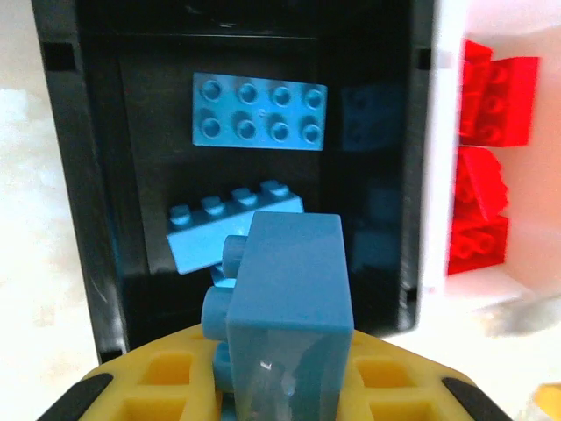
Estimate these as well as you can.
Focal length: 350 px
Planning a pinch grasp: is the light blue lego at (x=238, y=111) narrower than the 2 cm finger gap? no
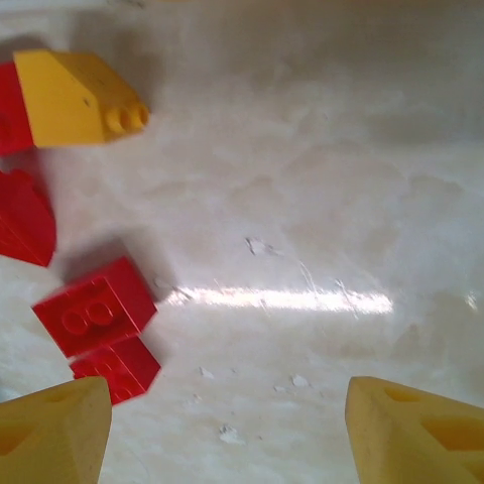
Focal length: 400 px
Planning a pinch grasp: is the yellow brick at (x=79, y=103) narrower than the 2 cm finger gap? no
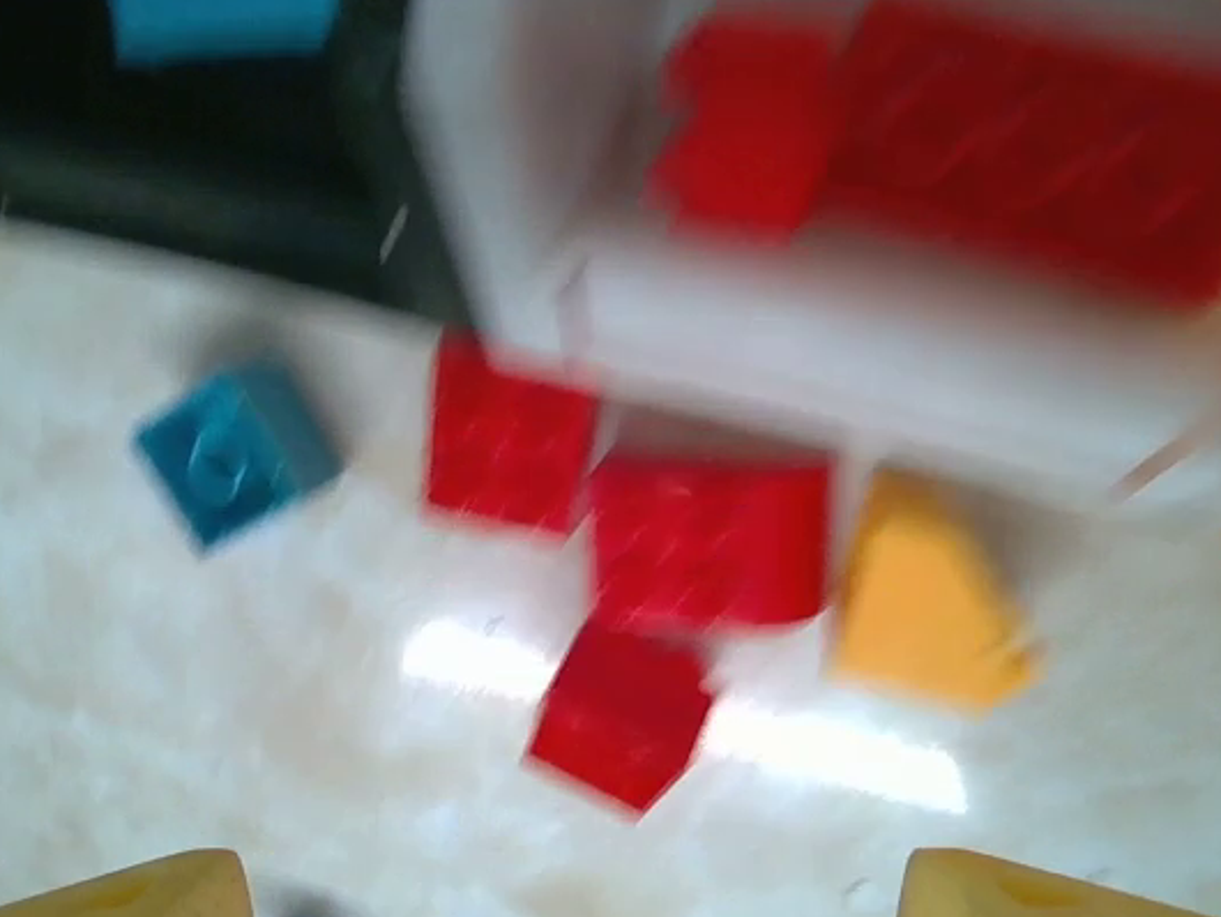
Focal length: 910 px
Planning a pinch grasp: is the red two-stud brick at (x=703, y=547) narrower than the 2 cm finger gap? no
